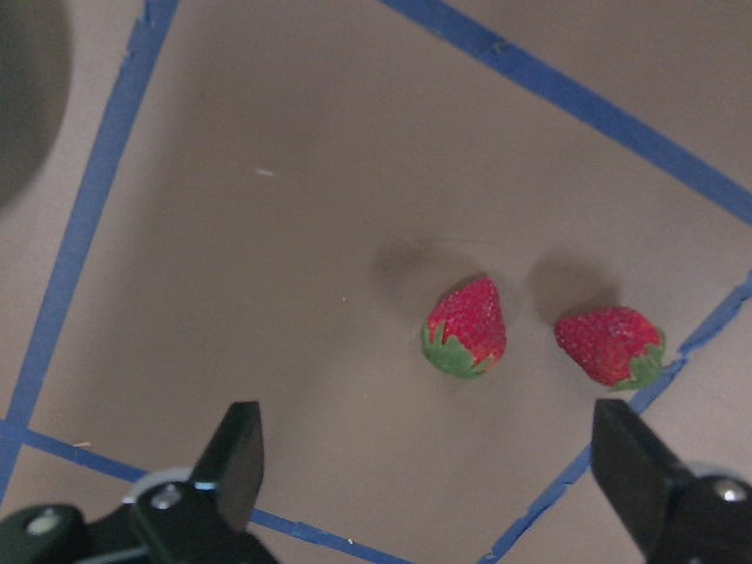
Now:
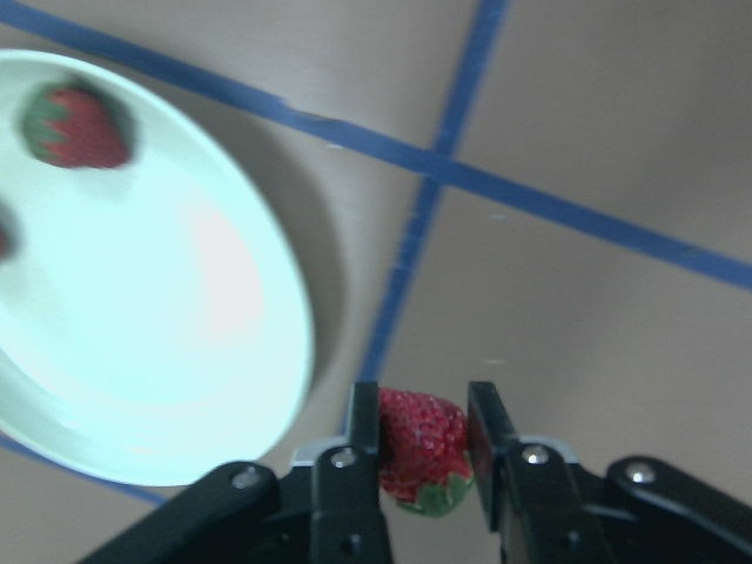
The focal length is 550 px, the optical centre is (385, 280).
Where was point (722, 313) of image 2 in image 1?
[525, 129]
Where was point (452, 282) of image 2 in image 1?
[215, 49]
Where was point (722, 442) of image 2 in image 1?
[512, 292]
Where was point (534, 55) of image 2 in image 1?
out of view
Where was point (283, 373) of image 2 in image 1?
out of view
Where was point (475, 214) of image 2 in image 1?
out of view
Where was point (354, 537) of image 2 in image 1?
on the gripper
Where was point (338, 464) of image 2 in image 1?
on the gripper
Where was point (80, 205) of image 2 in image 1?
out of view
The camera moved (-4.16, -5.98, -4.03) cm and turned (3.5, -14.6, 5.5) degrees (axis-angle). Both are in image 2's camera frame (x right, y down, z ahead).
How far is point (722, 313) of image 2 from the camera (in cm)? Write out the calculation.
Match in image 1: (525, 129)
Lens distortion: small
With the camera's turn undone = (525, 129) rotated by (-3.5, 14.6, -5.5) degrees = (669, 131)
Parallax in y = 131 - 313 = -182 px
Pixels from centre = 131 - 280 = -149 px
Depth = (focal length × move down - pixels from centre × move ahead) / parallax = (550 × (-5.98) - (-149) × (-4.03)) / (-182) = (-3289 - 600.47) / (-182) = -3889.47 / (-182) = 21.4 cm
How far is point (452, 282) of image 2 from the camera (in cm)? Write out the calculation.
Match in image 1: (215, 49)
Lens distortion: small
With the camera's turn undone = (215, 49) rotated by (-3.5, 14.6, -5.5) degrees = (344, 107)
Parallax in y = 107 - 282 = -175 px
Pixels from centre = 107 - 280 = -173 px
Depth = (focal length × move down - pixels from centre × move ahead) / parallax = (550 × (-5.98) - (-173) × (-4.03)) / (-175) = (-3289 - 697.19) / (-175) = -3986.19 / (-175) = 22.8 cm
